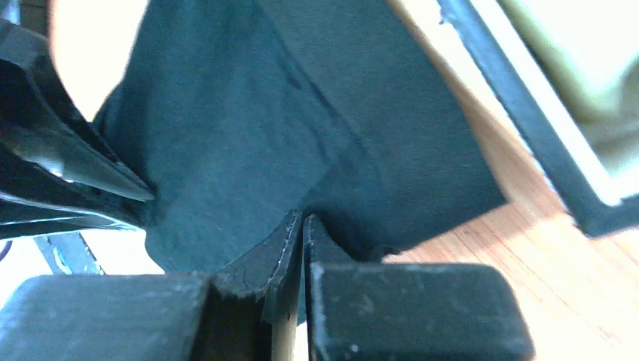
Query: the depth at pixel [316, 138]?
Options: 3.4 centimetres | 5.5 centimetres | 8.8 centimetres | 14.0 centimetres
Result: 14.0 centimetres
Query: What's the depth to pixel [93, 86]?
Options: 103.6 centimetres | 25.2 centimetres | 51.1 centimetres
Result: 25.2 centimetres
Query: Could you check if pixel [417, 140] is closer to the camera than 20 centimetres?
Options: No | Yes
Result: Yes
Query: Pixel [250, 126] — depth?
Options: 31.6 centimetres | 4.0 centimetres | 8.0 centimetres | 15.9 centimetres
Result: 15.9 centimetres
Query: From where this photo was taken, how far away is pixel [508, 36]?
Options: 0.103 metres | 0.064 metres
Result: 0.064 metres
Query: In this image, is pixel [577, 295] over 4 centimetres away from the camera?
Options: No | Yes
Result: Yes
